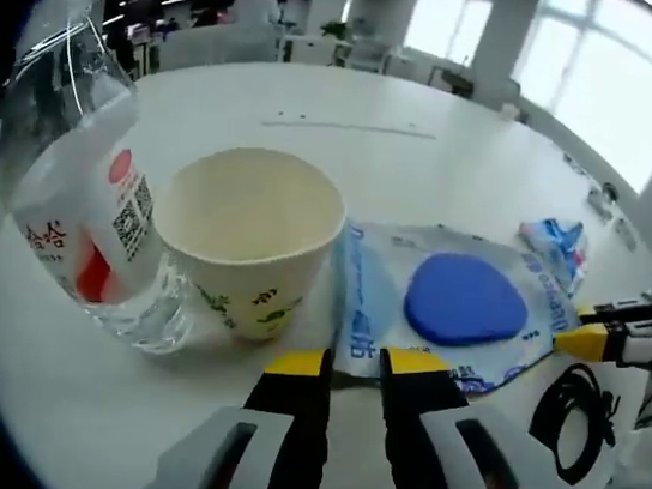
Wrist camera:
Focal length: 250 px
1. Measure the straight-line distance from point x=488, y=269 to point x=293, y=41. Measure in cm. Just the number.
298.3
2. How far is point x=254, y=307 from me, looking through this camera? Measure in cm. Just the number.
9.2
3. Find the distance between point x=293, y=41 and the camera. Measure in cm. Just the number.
210.2
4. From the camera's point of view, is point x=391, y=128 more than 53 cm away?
Nope
